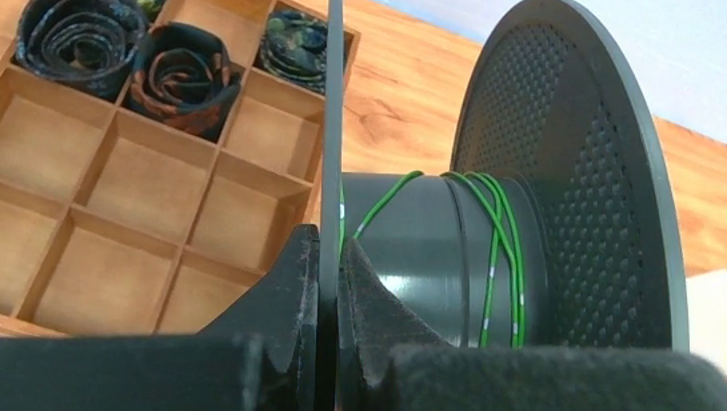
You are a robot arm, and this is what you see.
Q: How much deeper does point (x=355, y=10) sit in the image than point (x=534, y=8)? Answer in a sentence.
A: Point (x=355, y=10) sits 445 mm further back.
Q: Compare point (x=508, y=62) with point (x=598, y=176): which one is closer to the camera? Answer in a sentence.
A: That would be point (x=598, y=176).
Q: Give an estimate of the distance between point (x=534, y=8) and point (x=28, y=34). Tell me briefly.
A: Just about 380 mm.
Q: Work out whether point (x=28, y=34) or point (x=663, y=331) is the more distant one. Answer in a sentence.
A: I'd go with point (x=28, y=34).
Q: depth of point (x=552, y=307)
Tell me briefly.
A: Estimated at 158 mm.
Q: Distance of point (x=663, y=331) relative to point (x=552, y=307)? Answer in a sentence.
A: I get 48 mm.
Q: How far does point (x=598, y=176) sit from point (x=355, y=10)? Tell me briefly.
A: About 528 mm.
